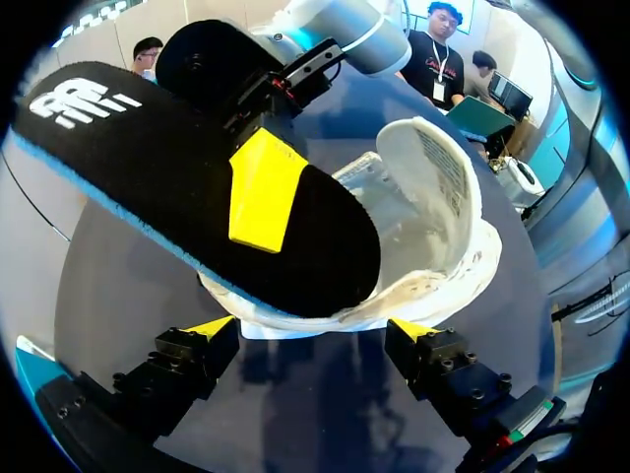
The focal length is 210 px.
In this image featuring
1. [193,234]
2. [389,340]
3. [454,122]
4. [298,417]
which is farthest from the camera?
[454,122]

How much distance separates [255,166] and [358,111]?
0.423 m

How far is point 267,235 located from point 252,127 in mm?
45

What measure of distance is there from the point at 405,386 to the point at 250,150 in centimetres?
21.9

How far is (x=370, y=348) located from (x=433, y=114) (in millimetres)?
565

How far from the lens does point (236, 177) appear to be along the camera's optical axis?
67 millimetres

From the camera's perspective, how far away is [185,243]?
0.169ft

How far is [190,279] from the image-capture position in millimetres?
202

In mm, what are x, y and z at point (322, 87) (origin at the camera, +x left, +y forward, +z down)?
(-6, 105, -97)

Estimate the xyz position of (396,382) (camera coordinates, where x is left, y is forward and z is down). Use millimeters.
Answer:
(-78, 151, 133)

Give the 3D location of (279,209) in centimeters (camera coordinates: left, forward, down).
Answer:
(1.2, 7.1, -1.1)

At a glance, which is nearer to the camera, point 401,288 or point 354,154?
point 401,288

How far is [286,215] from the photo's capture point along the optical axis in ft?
0.240

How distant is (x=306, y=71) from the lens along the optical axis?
3.63 inches

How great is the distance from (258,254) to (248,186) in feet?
0.075

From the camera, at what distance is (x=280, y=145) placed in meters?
0.071

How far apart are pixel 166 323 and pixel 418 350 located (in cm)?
23.5

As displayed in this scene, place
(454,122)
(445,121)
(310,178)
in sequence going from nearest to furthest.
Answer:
(310,178) < (445,121) < (454,122)

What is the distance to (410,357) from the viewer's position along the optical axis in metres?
0.081

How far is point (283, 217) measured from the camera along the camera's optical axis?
0.238 feet

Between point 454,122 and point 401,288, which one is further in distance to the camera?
point 454,122

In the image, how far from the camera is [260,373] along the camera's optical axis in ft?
0.518

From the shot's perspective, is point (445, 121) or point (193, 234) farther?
point (445, 121)
